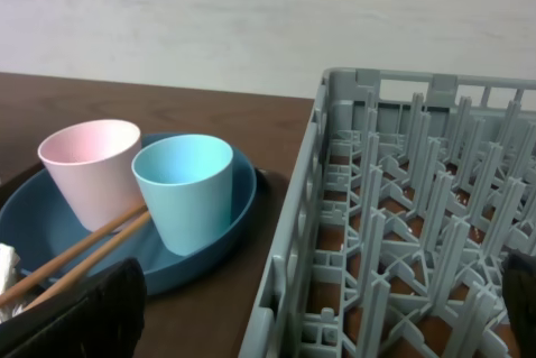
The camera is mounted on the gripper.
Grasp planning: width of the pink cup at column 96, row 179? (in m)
about 0.072 m
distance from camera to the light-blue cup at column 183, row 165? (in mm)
about 314 mm
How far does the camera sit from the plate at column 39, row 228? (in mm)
about 306 mm
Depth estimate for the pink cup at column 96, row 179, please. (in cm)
about 28.6 cm
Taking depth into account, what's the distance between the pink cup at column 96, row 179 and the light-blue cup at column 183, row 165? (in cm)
about 6.6 cm
